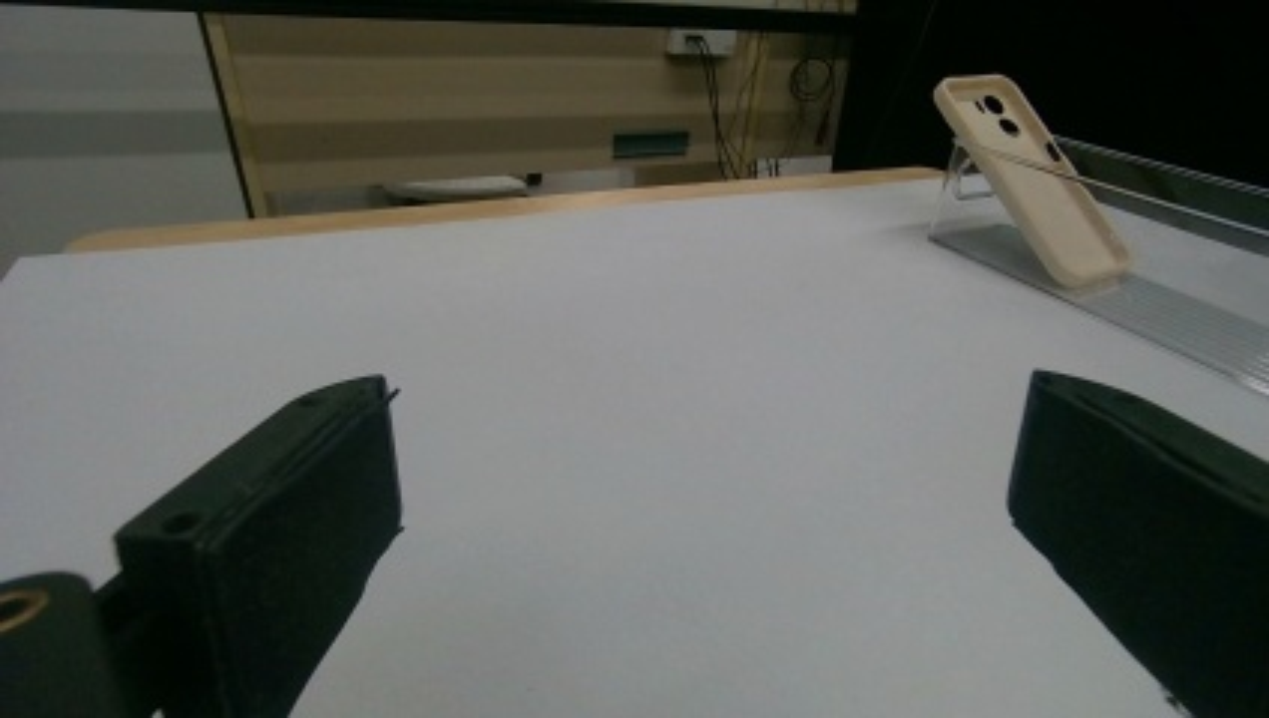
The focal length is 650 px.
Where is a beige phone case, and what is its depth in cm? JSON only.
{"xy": [986, 109], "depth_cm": 48.2}
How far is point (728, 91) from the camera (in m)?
1.64
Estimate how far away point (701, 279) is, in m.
0.39
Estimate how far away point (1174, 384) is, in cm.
32.4
